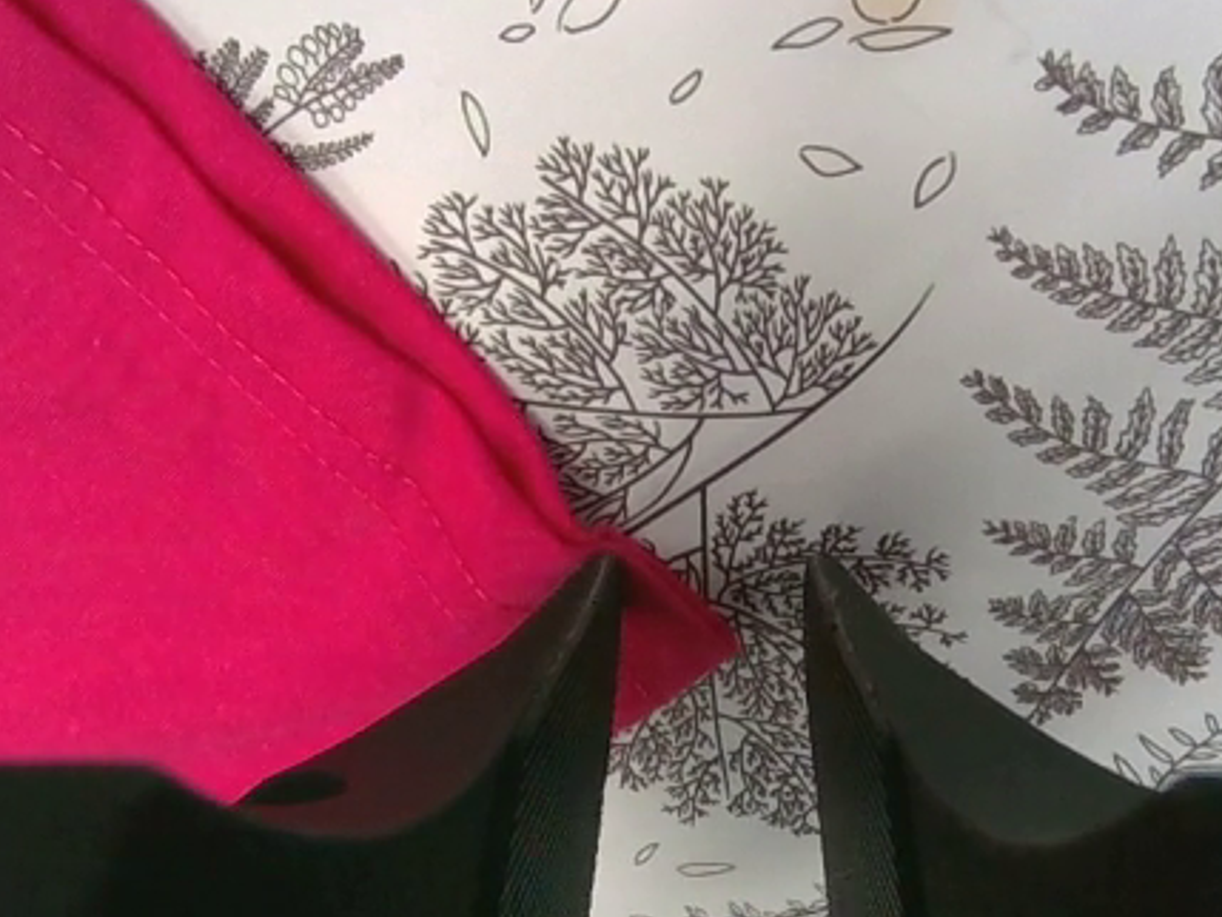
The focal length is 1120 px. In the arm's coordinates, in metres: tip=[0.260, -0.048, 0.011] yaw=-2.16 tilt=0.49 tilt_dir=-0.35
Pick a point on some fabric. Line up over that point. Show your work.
Fabric: at (169, 494)
Where the gripper would land: (712, 565)
Gap right in the picture ≈ -0.077 m
Gap up in the picture ≈ 0.007 m
Picture right, in the arm's axes = (cos(yaw), sin(yaw)) = (cos(-2.16), sin(-2.16)) = (-0.556, -0.831)
Picture up, in the arm's axes = (-sin(yaw), cos(yaw)) = (0.831, -0.556)
Move = gap right * picture right + gap up * picture up = -0.077 * (-0.556, -0.831) + 0.007 * (0.831, -0.556) = (0.049, 0.060) m
Goal = tip + move = (0.260, -0.048) + (0.049, 0.060) = (0.309, 0.012) m
Length of the move = sqrt(0.049^2 + 0.060^2) = 0.077 m
Lined up already (within 0.02 m)? 0.077 >= 0.02, so no
